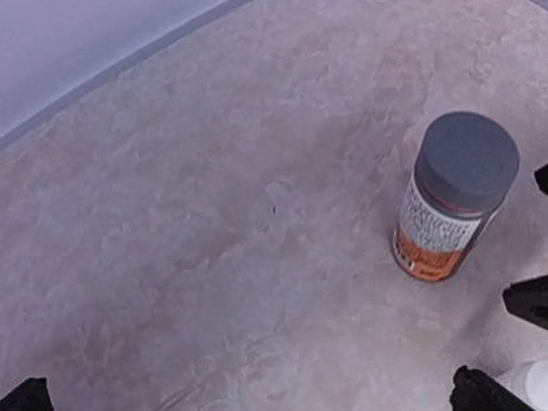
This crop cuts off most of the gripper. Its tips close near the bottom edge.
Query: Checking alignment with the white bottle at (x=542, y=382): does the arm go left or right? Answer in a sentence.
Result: The lateral correction needed for the white bottle at (x=542, y=382) is to the right.
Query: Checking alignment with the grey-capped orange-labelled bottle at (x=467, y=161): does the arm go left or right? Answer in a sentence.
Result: The lateral correction needed for the grey-capped orange-labelled bottle at (x=467, y=161) is to the right.
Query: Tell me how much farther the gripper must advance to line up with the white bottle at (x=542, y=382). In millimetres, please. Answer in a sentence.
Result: Measured along the approach axis, the fingertips are short of the white bottle at (x=542, y=382) by 57 mm.
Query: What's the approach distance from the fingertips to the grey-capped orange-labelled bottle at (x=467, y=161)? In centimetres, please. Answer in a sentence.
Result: The remaining forward travel before the fingers are even with the grey-capped orange-labelled bottle at (x=467, y=161) is 12.6 cm.
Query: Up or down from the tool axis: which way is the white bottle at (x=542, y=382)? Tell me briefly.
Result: It's down.
